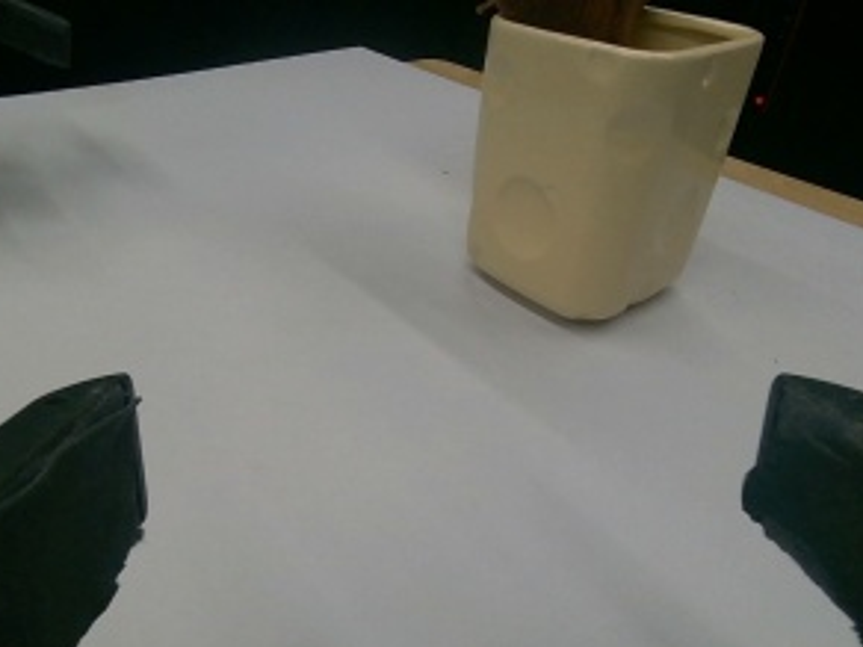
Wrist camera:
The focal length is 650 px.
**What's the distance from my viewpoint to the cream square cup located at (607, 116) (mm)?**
It's 217 millimetres away.

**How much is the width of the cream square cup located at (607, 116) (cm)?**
I'd estimate 9.5 centimetres.

